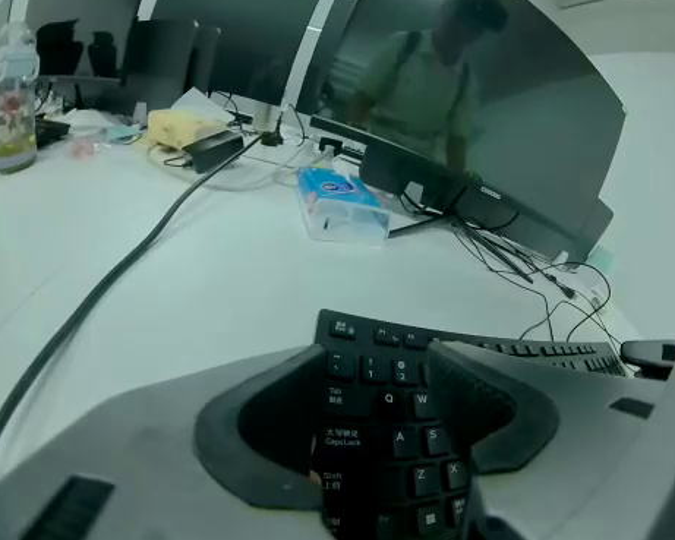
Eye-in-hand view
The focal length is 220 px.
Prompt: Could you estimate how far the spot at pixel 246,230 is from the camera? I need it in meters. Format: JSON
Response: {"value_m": 0.225}

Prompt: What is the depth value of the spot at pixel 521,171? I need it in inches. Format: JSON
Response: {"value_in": 10.5}

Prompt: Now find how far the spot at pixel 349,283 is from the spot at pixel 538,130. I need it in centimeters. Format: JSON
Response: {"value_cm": 39.3}

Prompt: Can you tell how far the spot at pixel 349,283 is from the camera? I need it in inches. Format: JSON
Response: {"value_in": 8.3}

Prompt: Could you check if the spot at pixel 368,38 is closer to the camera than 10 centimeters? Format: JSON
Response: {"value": false}

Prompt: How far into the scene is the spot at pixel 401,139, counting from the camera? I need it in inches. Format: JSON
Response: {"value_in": 10.3}

